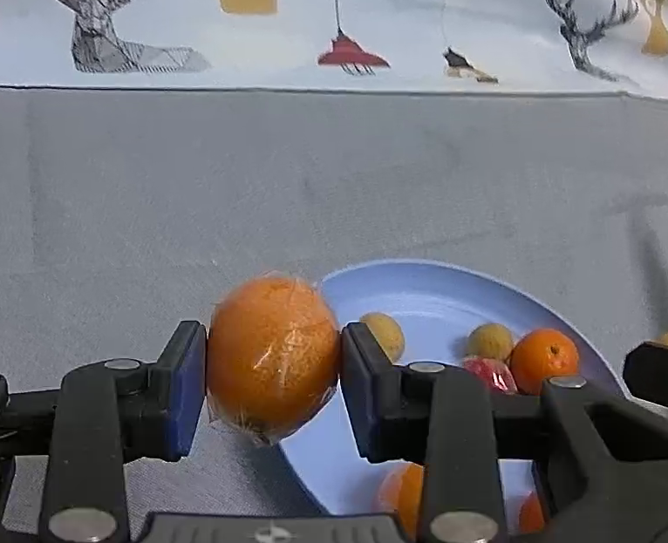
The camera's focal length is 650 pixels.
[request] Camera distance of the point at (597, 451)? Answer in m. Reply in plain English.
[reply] The estimated depth of the point at (597, 451) from the camera is 0.078 m.
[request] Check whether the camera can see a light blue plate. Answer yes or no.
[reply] Yes.
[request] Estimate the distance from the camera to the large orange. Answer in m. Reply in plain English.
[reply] The large orange is at a depth of 0.143 m.
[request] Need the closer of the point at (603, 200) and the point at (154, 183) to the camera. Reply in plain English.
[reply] When the point at (603, 200) and the point at (154, 183) are compared by distance to the camera, the closer is the point at (154, 183).
